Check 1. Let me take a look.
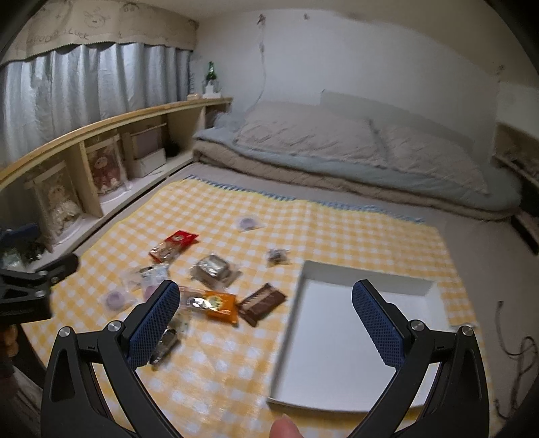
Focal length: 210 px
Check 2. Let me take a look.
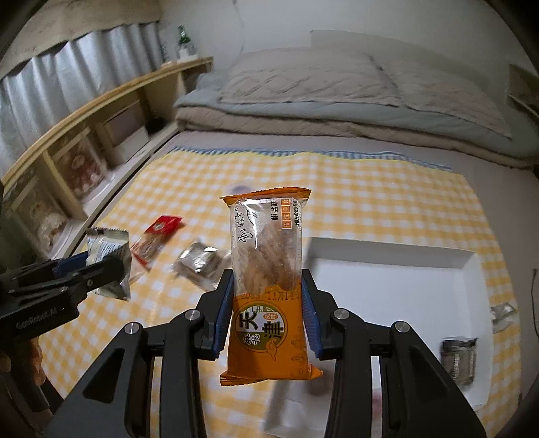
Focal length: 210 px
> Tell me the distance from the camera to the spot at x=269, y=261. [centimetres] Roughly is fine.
approx. 11 cm
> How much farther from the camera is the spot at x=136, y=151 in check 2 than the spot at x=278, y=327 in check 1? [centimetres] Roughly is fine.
35 cm
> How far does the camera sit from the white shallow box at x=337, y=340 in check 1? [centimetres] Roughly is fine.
approx. 29 cm
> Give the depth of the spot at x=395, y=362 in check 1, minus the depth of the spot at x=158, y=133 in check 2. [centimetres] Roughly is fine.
-73 cm
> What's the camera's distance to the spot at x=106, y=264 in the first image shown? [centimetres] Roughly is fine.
approx. 37 cm
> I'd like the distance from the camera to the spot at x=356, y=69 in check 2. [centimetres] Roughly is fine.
approx. 63 cm
